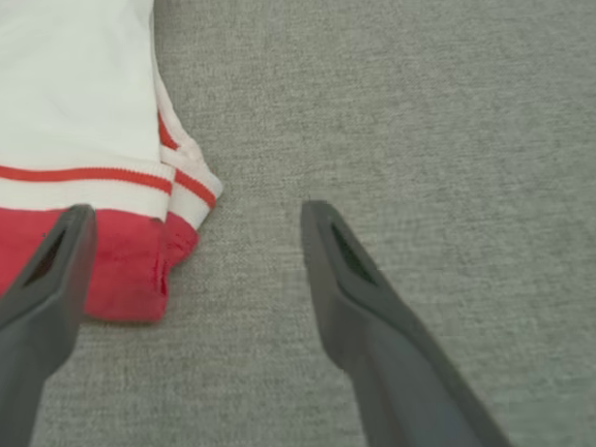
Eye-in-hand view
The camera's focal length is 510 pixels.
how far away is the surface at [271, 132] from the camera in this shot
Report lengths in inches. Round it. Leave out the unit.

6

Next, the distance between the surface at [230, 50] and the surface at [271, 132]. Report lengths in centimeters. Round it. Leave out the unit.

5

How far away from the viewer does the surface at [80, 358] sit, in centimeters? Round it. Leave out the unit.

12

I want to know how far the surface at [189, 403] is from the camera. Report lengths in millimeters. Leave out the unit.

116

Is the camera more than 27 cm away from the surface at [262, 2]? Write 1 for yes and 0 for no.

0

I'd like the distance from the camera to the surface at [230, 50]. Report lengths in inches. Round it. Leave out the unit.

7

